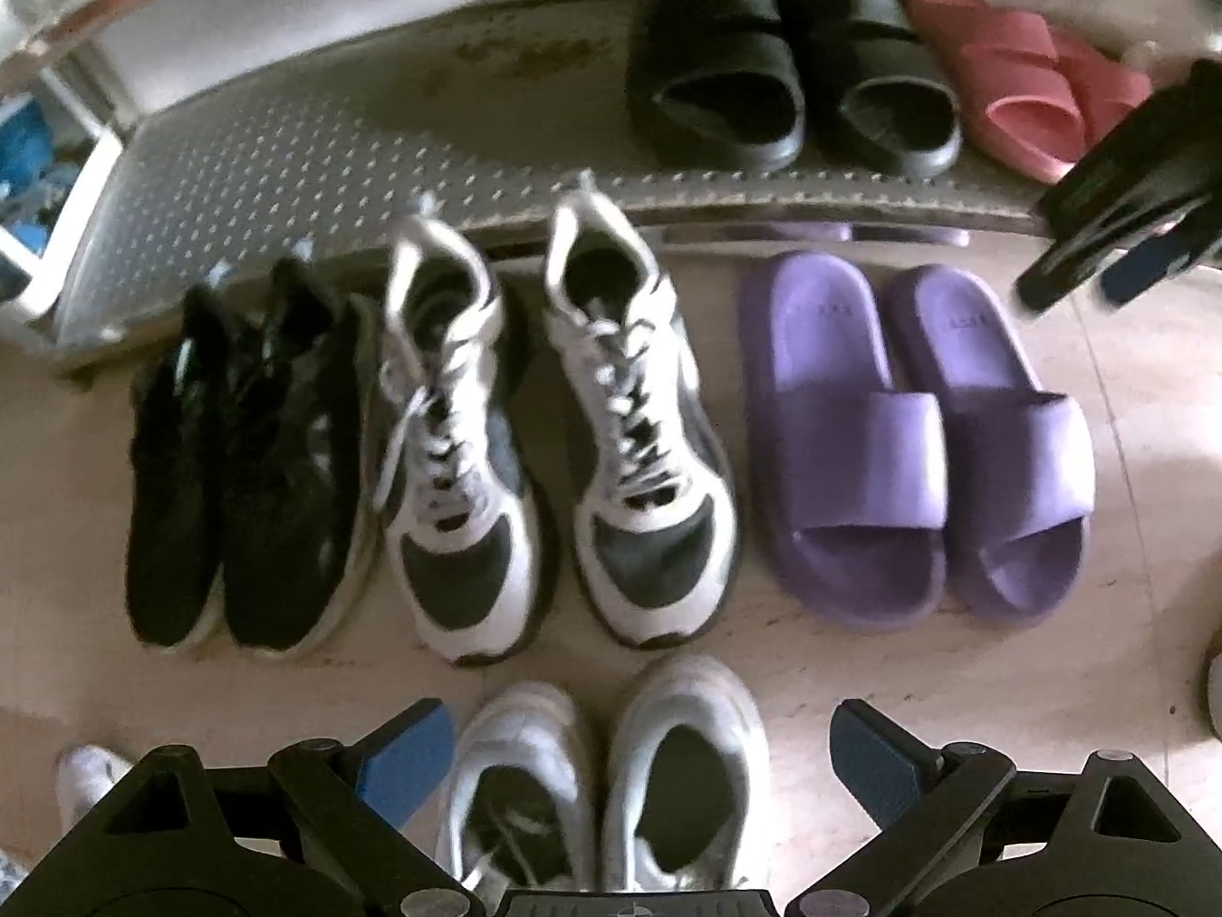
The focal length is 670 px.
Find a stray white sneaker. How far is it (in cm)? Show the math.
Location: (685, 822)
Opposite edges: (608, 773), (767, 773)
Apparent span = 767 − 608 = 159 px
Physical span ≈ 7.7 cm
Depth = focal length × physical span / apparent span = 670 × 7.7 / 159 = 32.4 cm
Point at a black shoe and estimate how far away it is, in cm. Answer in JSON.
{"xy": [303, 420], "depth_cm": 34.3}
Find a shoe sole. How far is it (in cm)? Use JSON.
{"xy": [363, 531], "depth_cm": 39.0}
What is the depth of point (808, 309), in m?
0.41
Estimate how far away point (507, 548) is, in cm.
34.4
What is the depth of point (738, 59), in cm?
34.6
